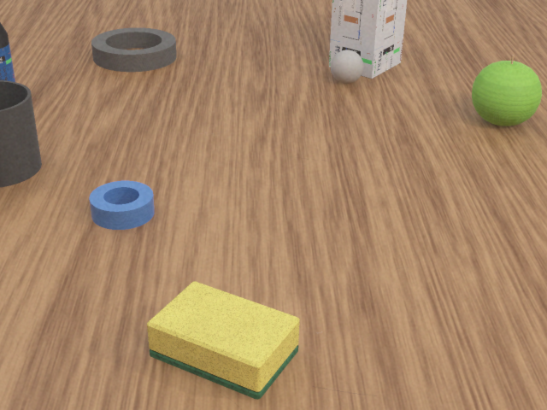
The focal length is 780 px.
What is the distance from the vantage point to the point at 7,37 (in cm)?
92.5

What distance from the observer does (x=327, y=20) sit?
1.251 meters

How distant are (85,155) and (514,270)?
44.9 centimetres

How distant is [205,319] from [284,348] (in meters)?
0.058

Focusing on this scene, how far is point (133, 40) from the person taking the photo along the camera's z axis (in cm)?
111.5

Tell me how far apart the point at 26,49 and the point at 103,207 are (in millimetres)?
501

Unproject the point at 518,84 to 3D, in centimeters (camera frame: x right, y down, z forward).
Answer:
(27.2, -13.4, 86.4)

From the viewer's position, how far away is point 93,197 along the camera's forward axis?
2.345 ft

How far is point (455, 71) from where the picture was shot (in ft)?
3.494

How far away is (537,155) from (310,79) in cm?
32.1

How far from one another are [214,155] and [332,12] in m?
0.313

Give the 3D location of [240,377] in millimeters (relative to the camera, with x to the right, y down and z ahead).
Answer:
(-22, 115, 520)

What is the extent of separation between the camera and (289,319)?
548 millimetres

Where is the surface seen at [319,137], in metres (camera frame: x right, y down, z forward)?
(0.051, -0.075, 0.875)

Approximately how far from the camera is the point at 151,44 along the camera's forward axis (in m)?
1.114

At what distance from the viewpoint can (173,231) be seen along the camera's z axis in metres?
0.704

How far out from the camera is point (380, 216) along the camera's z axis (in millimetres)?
730

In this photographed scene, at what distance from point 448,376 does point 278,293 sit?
0.152 meters
